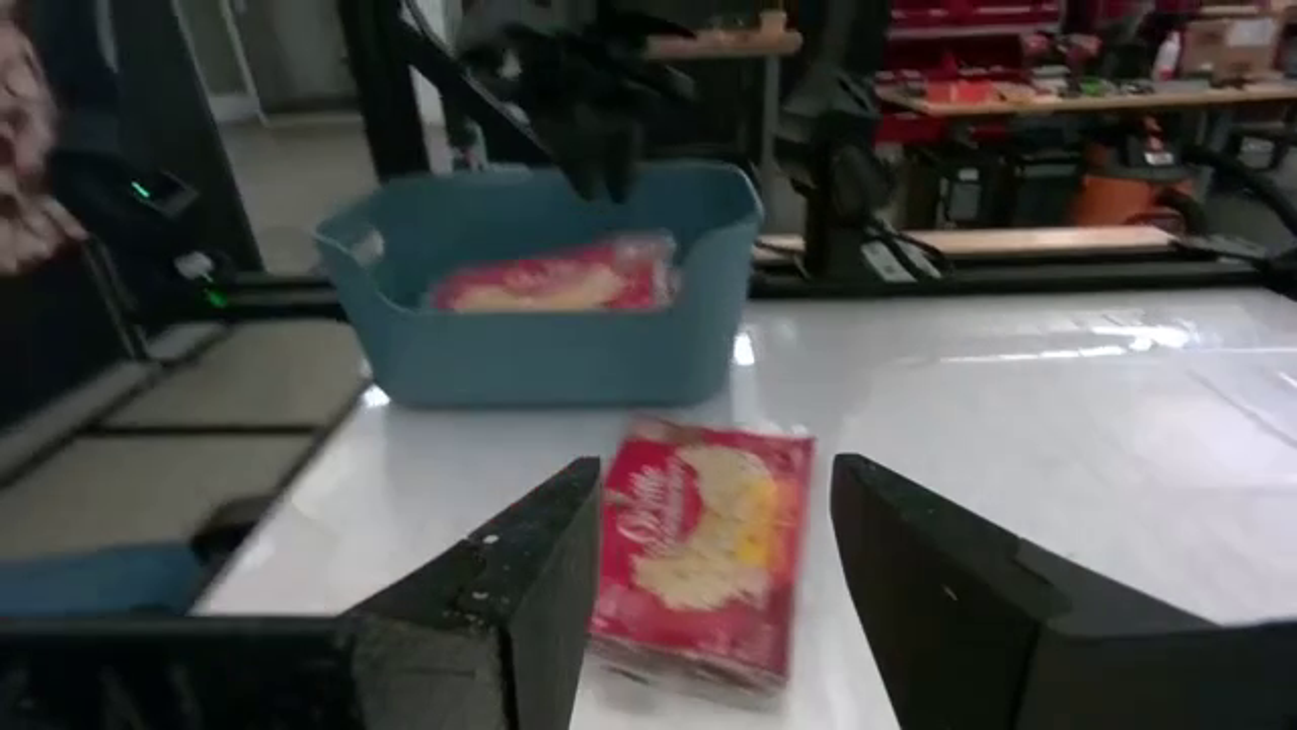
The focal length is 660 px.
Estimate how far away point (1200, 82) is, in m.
2.59
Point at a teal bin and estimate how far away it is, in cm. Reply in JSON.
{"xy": [438, 224], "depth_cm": 51.3}
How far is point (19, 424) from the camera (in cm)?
189.8
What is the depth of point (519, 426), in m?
0.40
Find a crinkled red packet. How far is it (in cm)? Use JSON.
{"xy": [704, 487], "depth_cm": 32.1}
